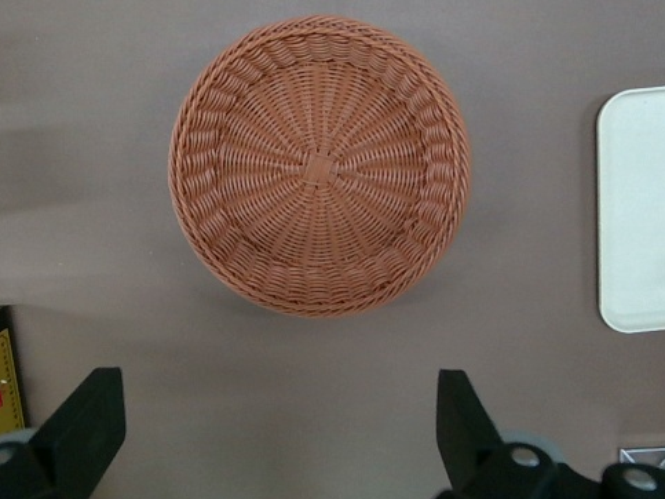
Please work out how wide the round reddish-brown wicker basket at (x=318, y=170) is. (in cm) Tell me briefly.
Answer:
The width of the round reddish-brown wicker basket at (x=318, y=170) is 28.8 centimetres.
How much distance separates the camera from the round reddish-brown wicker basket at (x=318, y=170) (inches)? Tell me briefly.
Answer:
The round reddish-brown wicker basket at (x=318, y=170) sits 22.0 inches from the camera.
